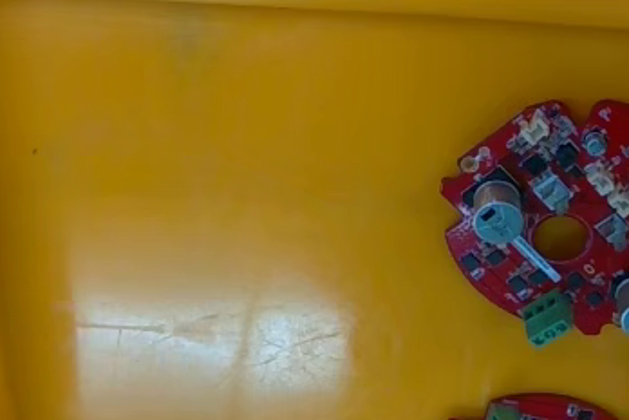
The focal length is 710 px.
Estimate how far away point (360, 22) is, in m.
0.225
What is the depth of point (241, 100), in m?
0.235
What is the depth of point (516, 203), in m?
0.225
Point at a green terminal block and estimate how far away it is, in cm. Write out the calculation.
Pixel: (553, 314)
Opposite edges: (526, 331), (570, 304)
Apparent span = √((570 − 526)² + (331 − 304)²) = 52 px
Physical span ≈ 1.9 cm
Depth = focal length × physical span / apparent span = 710 × 1.9 / 52 = 25.9 cm
